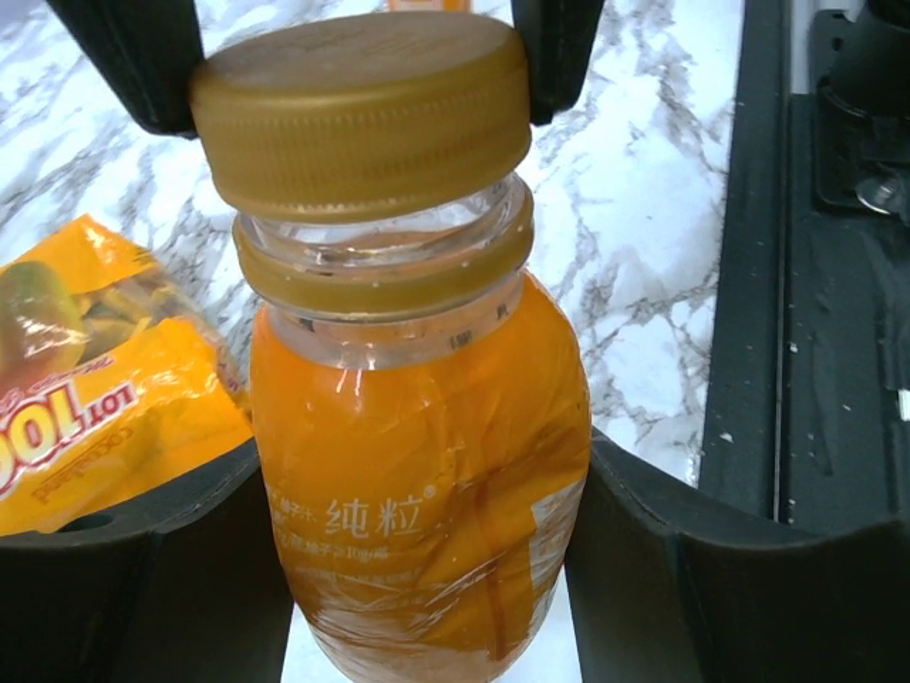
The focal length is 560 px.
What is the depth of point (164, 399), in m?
0.235
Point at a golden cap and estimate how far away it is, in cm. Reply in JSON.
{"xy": [384, 114], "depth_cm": 5.1}
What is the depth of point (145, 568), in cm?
6.5
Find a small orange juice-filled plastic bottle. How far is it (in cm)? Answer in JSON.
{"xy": [421, 413], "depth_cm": 7.0}
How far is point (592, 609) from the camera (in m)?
0.101
